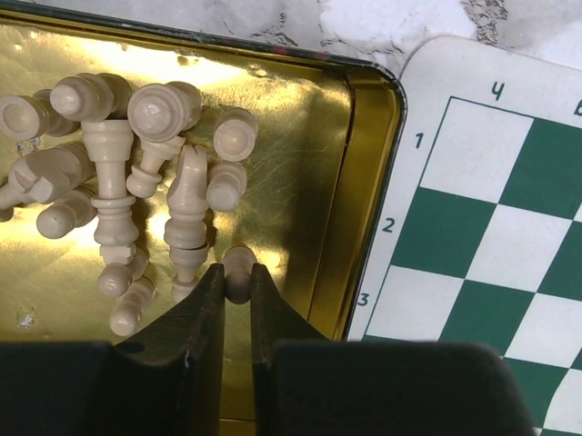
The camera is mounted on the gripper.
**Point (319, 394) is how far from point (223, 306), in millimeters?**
Around 71 mm.

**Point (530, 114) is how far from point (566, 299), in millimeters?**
Around 93 mm.

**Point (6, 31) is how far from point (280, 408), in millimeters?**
Around 165 mm.

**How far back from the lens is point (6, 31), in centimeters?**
The depth is 13.2 cm.

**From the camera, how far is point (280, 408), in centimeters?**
Close to 3.2 cm.

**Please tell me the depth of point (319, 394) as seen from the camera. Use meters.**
Maybe 0.032 m.

